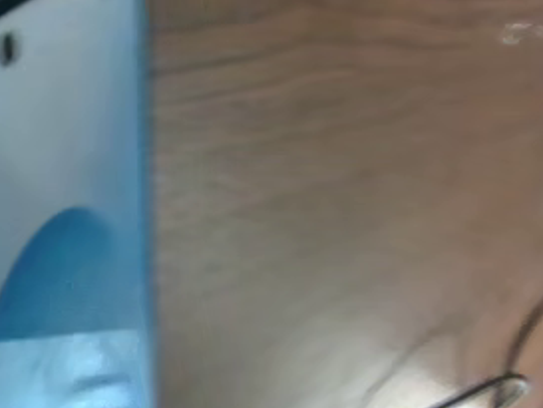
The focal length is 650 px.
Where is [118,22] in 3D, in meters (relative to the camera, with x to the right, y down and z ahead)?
(-0.022, -0.026, 0.094)

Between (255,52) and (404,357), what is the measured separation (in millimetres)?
200

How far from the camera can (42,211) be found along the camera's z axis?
87 mm

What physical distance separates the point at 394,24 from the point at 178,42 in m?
0.075

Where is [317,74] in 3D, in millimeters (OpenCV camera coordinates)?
(10, -29, 156)

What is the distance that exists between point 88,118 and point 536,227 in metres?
0.328

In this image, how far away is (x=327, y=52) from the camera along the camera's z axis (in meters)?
0.156

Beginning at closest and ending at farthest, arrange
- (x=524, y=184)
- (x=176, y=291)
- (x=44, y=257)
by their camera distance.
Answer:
(x=44, y=257), (x=176, y=291), (x=524, y=184)

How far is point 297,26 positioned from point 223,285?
62 mm

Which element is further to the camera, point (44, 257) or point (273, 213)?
point (273, 213)

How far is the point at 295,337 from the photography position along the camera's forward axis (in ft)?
0.673

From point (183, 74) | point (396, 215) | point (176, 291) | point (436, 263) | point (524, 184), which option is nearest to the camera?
point (183, 74)

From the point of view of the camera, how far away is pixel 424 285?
27.7 cm

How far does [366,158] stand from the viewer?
0.193 m

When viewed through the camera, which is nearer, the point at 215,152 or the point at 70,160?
the point at 70,160

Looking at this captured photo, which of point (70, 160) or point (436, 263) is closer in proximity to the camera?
point (70, 160)

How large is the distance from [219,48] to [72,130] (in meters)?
0.046

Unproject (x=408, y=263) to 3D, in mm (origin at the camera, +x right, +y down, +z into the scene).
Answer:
(49, 23, 253)

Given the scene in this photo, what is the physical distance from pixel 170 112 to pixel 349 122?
66 millimetres

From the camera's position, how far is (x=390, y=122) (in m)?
0.194

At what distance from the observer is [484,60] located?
0.228 meters

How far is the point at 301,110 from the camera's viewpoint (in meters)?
0.157

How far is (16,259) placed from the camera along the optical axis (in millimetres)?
85
